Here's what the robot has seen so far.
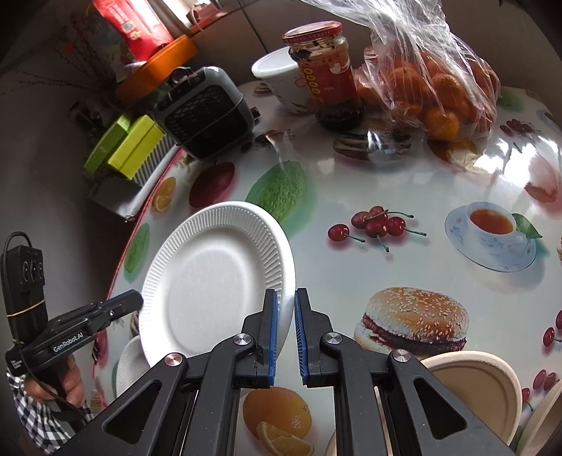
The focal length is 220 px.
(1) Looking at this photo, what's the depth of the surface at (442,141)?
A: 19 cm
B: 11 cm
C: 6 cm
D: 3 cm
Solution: A
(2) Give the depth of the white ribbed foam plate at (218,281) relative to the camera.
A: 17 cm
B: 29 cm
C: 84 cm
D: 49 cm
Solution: A
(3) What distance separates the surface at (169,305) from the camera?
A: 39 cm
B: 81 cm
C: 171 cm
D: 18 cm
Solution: D
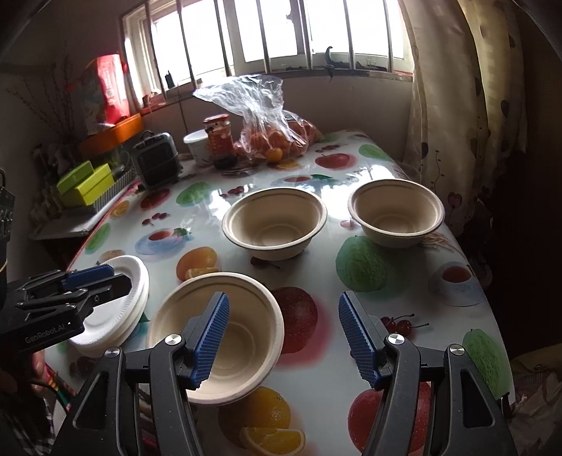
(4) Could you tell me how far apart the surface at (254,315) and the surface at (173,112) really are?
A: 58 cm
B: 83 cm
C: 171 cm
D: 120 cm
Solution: B
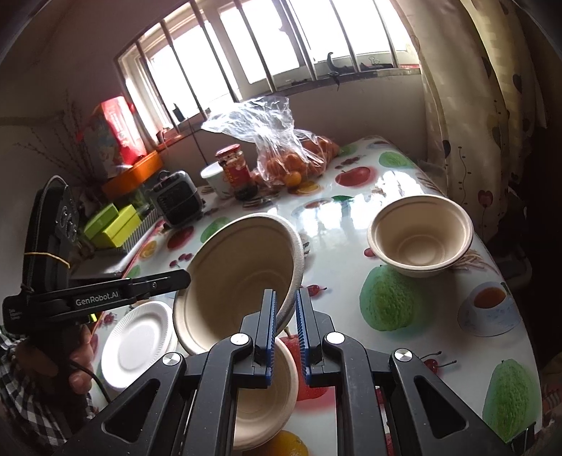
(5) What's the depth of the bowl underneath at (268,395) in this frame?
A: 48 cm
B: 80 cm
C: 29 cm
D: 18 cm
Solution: D
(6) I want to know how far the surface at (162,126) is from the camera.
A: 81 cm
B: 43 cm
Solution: A
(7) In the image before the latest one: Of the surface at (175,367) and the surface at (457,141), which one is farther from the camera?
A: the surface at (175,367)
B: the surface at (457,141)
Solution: B
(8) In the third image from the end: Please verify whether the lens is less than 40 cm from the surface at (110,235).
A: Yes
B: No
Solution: B
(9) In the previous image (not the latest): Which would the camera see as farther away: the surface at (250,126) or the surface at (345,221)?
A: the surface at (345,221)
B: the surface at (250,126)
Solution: B
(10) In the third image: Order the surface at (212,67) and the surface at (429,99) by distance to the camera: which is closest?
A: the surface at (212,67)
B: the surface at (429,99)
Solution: B
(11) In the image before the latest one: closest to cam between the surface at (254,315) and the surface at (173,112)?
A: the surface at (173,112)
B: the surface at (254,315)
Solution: B
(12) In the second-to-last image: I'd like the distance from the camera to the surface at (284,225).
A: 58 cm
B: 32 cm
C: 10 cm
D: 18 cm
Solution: B
